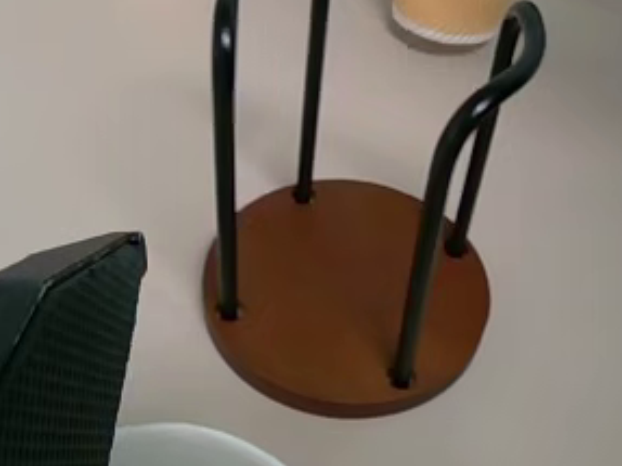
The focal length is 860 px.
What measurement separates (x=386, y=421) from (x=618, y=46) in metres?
0.259

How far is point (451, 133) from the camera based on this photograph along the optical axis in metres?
0.207

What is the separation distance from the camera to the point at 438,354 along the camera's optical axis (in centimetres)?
28.9

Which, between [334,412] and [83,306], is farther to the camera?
[334,412]

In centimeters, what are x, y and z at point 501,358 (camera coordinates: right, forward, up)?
(6.7, 30.1, -4.4)

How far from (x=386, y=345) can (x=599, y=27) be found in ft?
0.816

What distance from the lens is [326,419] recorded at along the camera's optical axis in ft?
0.928

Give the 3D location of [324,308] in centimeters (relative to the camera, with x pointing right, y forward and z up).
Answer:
(0.5, 30.1, -2.6)

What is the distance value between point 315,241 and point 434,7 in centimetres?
15.0

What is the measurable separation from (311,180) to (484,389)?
0.100 m

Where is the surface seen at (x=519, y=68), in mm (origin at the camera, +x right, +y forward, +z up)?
(51, 206, 40)

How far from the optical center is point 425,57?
0.421 m

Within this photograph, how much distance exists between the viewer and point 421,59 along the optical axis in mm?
419

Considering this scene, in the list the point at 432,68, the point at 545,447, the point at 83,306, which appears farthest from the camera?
the point at 432,68

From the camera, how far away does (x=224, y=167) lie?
244 mm

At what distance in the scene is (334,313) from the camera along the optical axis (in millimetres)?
300

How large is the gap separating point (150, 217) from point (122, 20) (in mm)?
139

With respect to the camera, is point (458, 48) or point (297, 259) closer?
point (297, 259)

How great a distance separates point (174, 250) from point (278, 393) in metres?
0.076

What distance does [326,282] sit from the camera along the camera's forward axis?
1.012ft

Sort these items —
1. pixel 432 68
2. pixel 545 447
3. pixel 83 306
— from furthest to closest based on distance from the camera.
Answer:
pixel 432 68 → pixel 545 447 → pixel 83 306

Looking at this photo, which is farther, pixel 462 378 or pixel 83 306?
pixel 462 378

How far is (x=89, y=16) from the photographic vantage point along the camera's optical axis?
0.428 m
